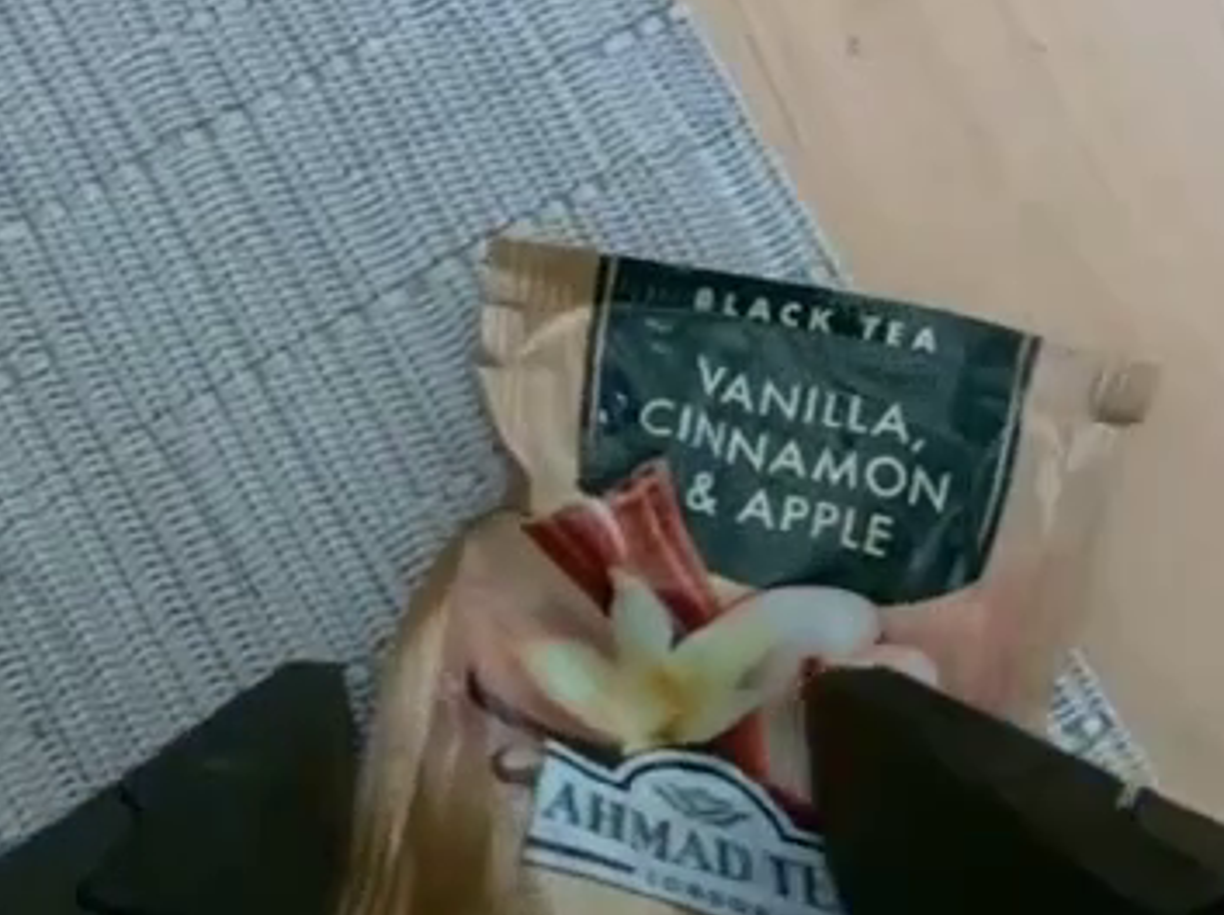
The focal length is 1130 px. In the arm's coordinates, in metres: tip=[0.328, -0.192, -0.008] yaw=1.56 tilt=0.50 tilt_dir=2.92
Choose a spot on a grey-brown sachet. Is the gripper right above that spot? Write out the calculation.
Grey-brown sachet: at (757, 684)
Spot straight below the gripper: (579, 690)
Offset right in the picture: about 0.012 m
Offset up in the picture: about 0.001 m
Picture right, in the arm's axes = (cos(yaw), sin(yaw)) = (cos(1.56), sin(1.56)) = (0.011, 1.000)
Picture up, in the arm's axes = (-sin(yaw), cos(yaw)) = (-1.000, 0.011)
Move = offset right * picture right + offset up * picture up = 0.012 * (0.011, 1.000) + 0.001 * (-1.000, 0.011) = (-0.001, 0.012) m
Target = tip + move = (0.328, -0.192) + (-0.001, 0.012) = (0.327, -0.180) m
Distance to move = sqrt((-0.001)^2 + 0.012^2) = 0.012 m
Lined up (within 0.02 m)? 0.012 < 0.02, so yes
